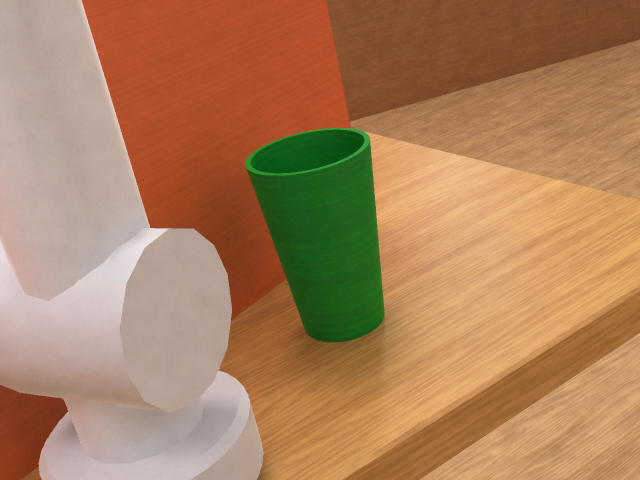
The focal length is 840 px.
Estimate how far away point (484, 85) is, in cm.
339.2
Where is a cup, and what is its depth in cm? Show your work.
Position in the image: (324, 227)
Endpoints: (301, 132), (368, 333)
Apparent size = √((368 − 301)² + (333 − 132)²) = 212 px
Actual size ≈ 12.0 cm
Distance = focal length × actual size / apparent size = 840 × 12.0 / 212 = 47.5 cm
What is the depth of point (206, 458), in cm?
34.8
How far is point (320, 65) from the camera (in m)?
0.558
